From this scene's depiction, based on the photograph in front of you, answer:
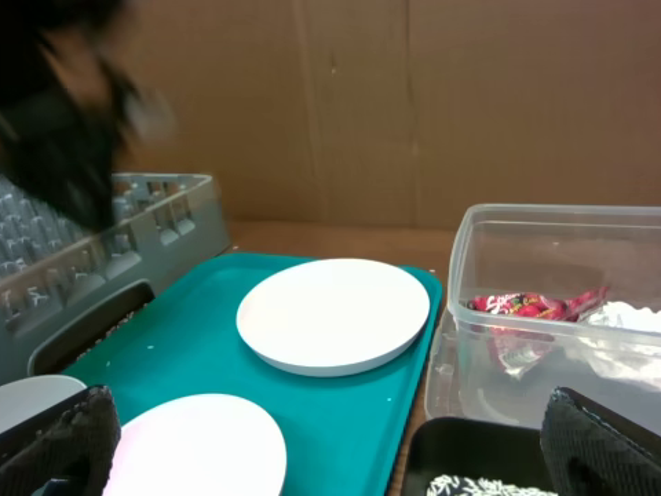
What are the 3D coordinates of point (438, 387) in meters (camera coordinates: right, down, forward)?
(0.084, 0.109, 0.348)

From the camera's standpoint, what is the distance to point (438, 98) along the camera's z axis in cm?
55.3

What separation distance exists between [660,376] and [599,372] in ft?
0.10

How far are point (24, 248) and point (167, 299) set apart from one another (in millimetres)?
293

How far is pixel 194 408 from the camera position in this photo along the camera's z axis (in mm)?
294

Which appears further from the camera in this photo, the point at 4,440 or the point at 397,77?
the point at 397,77

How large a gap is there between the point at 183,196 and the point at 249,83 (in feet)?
0.64

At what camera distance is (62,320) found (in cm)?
42.4

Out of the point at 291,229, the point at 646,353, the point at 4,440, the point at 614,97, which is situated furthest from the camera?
the point at 291,229

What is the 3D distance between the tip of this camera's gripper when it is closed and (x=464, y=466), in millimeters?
223

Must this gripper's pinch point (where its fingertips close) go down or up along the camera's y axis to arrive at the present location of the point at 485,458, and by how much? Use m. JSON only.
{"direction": "down", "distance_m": 0.093}

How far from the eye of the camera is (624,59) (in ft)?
1.54

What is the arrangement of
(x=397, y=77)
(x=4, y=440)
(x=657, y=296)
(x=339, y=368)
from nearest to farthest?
(x=4, y=440) → (x=339, y=368) → (x=657, y=296) → (x=397, y=77)

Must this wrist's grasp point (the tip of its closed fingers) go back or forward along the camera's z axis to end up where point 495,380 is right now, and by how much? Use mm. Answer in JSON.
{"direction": "forward", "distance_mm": 185}

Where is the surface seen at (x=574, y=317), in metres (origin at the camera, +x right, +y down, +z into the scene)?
(0.204, 0.058, 0.372)

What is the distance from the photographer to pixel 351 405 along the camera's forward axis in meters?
0.34

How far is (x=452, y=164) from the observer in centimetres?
58.5

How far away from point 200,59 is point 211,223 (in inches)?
9.65

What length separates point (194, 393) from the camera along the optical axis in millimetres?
372

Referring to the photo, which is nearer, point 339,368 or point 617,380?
point 617,380

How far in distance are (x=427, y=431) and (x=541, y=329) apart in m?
0.09

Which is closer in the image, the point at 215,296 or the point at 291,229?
the point at 215,296

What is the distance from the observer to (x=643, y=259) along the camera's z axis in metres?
0.39

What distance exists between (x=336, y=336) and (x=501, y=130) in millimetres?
330

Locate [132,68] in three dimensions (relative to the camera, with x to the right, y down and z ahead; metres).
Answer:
(-0.312, -0.284, 0.697)

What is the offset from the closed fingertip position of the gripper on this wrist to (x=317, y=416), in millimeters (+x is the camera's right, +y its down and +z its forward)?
(-9, 93, 242)

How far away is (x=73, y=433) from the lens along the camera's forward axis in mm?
79
